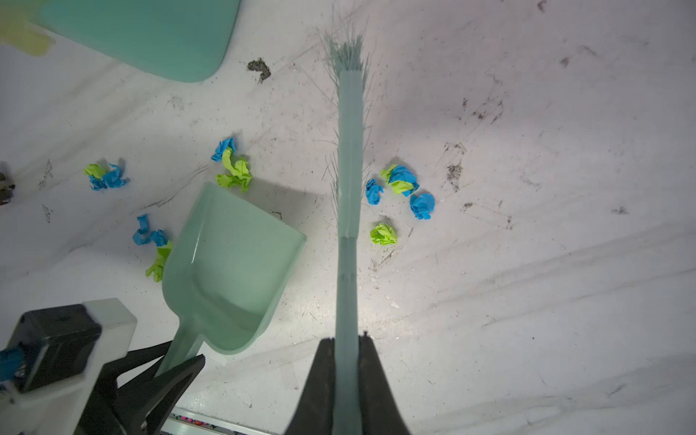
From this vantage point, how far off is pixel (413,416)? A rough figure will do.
It's 28 cm away.
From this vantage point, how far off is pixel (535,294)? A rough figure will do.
It's 25 cm away.
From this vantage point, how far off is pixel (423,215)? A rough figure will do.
It's 26 cm away.
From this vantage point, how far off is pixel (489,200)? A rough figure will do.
It's 26 cm away.
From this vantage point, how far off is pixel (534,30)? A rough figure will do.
It's 24 cm away.
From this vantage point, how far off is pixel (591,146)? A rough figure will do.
It's 24 cm away.
